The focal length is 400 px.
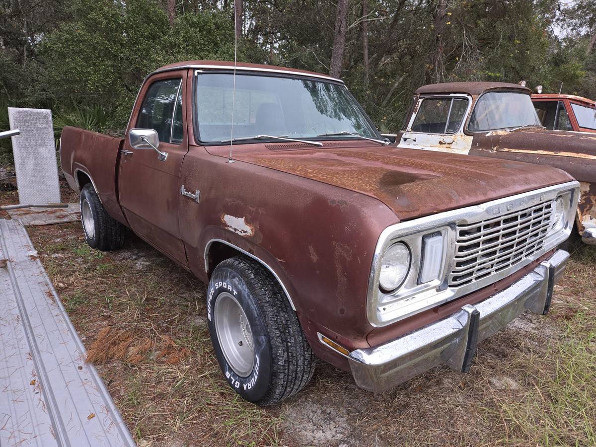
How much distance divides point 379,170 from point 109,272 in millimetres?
2962

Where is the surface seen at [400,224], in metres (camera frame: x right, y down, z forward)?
(0.39, 0.00, 1.51)

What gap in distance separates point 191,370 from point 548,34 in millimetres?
18846

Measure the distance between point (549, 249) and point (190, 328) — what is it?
2.49 metres

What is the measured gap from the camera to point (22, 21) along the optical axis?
12.5 meters

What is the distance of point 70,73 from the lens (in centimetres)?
780

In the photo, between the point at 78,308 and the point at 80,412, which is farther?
the point at 78,308

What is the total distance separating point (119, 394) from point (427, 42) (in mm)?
12767

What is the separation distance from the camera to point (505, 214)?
6.22 ft

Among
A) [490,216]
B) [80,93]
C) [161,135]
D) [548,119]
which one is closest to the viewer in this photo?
[490,216]

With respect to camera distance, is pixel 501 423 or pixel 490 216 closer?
pixel 490 216

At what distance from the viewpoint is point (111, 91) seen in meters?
7.97

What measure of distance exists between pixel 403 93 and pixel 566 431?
38.0 feet

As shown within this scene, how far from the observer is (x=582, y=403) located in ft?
7.49

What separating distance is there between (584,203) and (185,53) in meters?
6.92

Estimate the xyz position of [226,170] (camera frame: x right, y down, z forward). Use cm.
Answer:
(-40, -29, 218)

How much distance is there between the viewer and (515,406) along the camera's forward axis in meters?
2.24

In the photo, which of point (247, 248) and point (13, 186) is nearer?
point (247, 248)

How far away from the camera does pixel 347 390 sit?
7.84ft

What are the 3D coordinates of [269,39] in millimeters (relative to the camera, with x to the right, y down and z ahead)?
(-1003, -6556, 14141)

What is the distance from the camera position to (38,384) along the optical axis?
2.29 metres

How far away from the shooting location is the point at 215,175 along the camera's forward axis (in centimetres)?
223

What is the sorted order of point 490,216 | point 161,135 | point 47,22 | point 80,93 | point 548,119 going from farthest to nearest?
point 47,22 → point 80,93 → point 548,119 → point 161,135 → point 490,216
